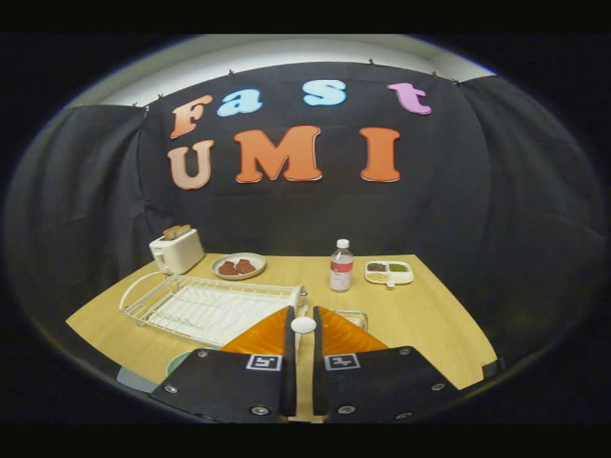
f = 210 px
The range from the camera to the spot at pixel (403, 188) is 72.8 cm.
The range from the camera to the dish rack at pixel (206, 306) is 46.5 cm.
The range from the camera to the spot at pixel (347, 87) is 62.6 cm.
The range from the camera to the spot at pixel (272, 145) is 73.4 cm.
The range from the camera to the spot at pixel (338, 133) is 69.4 cm.
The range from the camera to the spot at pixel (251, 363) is 6.4 cm.
